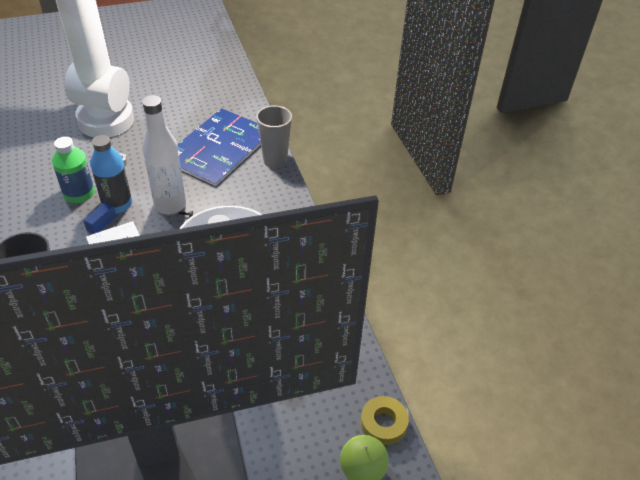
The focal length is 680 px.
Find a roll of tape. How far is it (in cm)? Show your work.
Pixel: (389, 409)
Edges: (363, 408), (405, 429)
Size in pixels = sqrt((405 - 363)**2 + (429 - 408)**2) = 47 px
Actual size ~ 6.6 cm
Distance from the camera = focal length * actual size / size in pixels = 680 * 6.6 / 47 = 95.5 cm
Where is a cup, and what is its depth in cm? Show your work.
Pixel: (274, 135)
Edges: (274, 106), (274, 168)
Size in pixels = 168 - 106 = 62 px
Actual size ~ 12.1 cm
Distance from the camera = focal length * actual size / size in pixels = 680 * 12.1 / 62 = 132.7 cm
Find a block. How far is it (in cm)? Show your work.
Pixel: (99, 218)
Edges: (86, 230), (113, 206)
Size in pixels = sqrt((113 - 86)**2 + (230 - 206)**2) = 36 px
Actual size ~ 6.3 cm
Distance from the camera = focal length * actual size / size in pixels = 680 * 6.3 / 36 = 119.0 cm
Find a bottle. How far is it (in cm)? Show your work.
Pixel: (162, 160)
Edges: (144, 158), (177, 151)
Size in pixels = sqrt((177 - 144)**2 + (158 - 151)**2) = 34 px
Actual size ~ 5.8 cm
Distance from the camera = focal length * actual size / size in pixels = 680 * 5.8 / 34 = 116.0 cm
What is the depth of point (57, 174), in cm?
123.6
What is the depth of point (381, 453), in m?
0.897
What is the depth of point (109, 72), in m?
1.342
